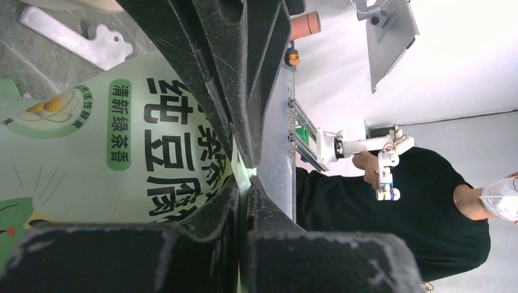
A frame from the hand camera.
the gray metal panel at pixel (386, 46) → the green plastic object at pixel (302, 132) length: 36.6 cm
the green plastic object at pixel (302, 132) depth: 93.2 cm
